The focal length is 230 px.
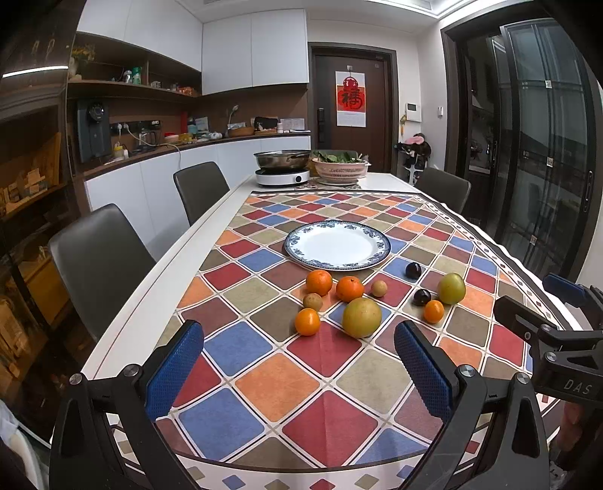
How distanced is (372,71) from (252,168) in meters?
1.787

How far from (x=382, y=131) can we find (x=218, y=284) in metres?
2.617

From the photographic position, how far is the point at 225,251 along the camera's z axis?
1.577ft

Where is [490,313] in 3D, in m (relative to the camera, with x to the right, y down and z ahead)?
(0.313, 0.093, 0.273)

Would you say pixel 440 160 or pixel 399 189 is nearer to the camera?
pixel 399 189

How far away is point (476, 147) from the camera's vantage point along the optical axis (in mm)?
1913

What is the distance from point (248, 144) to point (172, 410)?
7.100ft

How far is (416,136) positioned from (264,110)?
1.648 metres

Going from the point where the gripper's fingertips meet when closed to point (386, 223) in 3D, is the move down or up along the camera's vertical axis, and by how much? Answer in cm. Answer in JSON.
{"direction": "up", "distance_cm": 12.4}

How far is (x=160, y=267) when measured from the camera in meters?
0.430

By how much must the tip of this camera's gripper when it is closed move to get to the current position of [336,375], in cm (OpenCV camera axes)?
(4.1, 9.5, 9.7)

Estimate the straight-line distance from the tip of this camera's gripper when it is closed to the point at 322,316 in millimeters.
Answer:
189

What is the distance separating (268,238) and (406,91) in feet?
8.243

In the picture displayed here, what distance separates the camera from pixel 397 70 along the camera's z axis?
1.729m

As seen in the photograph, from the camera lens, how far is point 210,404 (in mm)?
193

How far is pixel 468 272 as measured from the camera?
0.377 m

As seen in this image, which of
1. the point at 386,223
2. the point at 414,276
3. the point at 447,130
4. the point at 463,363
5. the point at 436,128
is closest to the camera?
the point at 463,363

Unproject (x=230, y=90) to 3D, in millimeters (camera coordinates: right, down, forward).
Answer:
(-634, -1532, 1677)

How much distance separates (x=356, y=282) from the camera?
0.323m

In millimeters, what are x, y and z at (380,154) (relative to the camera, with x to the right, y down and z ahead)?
(942, -1174, 2383)

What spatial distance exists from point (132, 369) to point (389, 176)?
141.6cm

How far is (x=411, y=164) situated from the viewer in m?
2.038

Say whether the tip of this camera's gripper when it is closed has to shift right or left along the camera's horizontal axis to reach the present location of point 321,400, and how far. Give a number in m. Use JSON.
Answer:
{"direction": "right", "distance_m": 0.023}

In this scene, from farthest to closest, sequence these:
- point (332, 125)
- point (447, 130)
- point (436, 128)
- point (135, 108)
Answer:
point (332, 125) > point (436, 128) > point (447, 130) > point (135, 108)

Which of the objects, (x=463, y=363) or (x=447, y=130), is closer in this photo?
(x=463, y=363)

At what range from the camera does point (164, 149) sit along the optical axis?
1130 mm
